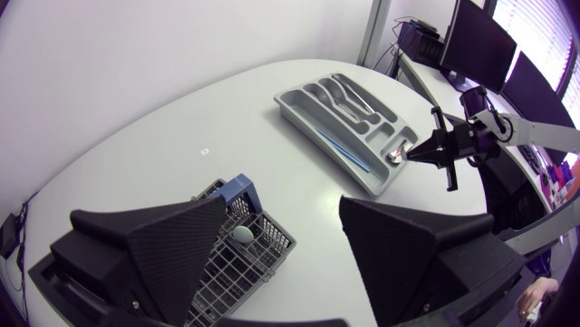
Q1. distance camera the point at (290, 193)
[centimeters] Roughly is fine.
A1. Roughly 42 centimeters

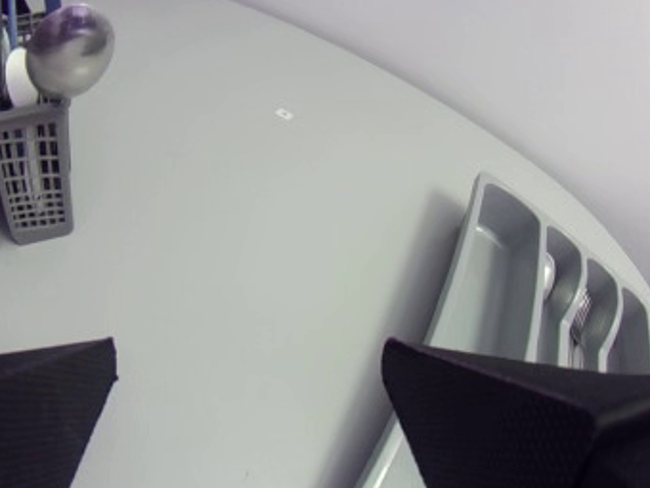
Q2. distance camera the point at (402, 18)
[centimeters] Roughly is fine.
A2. Roughly 61 centimeters

